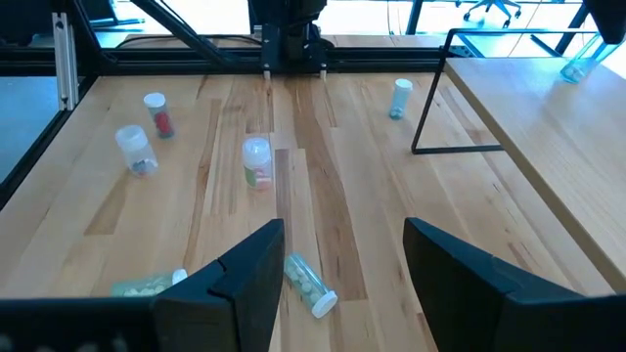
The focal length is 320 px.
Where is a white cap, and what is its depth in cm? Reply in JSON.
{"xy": [327, 302], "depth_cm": 29.1}
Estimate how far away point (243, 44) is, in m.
0.664
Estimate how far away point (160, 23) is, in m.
0.525
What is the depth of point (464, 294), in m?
0.071
